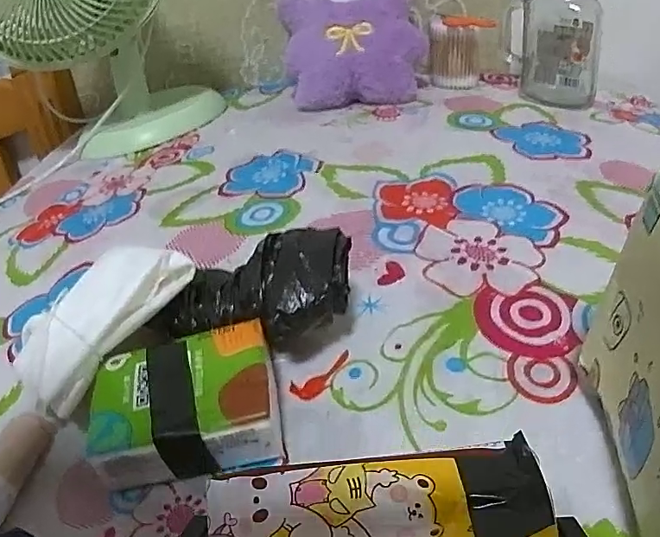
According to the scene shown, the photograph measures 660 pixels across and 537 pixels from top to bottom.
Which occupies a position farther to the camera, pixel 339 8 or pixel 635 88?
pixel 635 88

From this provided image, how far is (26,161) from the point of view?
27.64 inches

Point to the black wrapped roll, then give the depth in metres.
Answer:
[294,293], 0.204 metres

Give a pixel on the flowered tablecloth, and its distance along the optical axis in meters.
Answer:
(458,367), 0.211 meters

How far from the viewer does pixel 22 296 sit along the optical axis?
314 mm

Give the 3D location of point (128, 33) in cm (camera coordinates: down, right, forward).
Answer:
(-22.7, -18.8, 43.9)

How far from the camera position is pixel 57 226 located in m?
0.390

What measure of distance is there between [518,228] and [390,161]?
127 mm

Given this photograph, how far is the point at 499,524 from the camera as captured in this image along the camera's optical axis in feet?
0.300

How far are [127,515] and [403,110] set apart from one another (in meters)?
0.426

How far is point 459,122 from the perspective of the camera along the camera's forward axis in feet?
1.476

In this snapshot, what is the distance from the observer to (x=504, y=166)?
36.7 centimetres

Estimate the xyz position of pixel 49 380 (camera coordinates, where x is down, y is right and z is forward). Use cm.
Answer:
(3.9, -11.4, 19.0)

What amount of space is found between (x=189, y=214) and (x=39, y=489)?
8.49 inches

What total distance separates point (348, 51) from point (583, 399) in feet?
1.325

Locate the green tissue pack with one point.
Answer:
(181,401)

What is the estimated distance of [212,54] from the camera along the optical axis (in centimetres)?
62.8

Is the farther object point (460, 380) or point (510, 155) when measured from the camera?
point (510, 155)

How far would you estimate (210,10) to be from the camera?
596 mm

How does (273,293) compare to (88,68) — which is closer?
(273,293)

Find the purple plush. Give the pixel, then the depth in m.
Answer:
(350,25), 0.482 m
